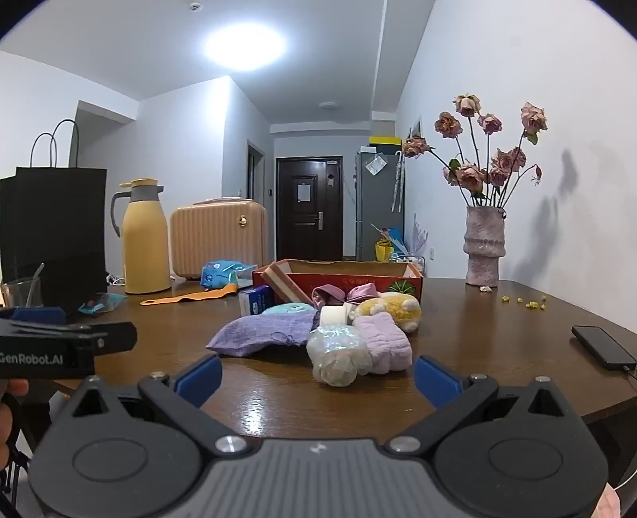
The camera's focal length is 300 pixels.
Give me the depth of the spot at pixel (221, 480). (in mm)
About 43 mm
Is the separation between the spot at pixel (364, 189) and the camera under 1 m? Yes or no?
No
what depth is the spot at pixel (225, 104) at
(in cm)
About 268.6 cm
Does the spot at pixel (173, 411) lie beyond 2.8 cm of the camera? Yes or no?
Yes
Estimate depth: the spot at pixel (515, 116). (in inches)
About 29.8 in
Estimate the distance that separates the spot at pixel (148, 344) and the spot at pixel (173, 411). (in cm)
About 37.6 cm
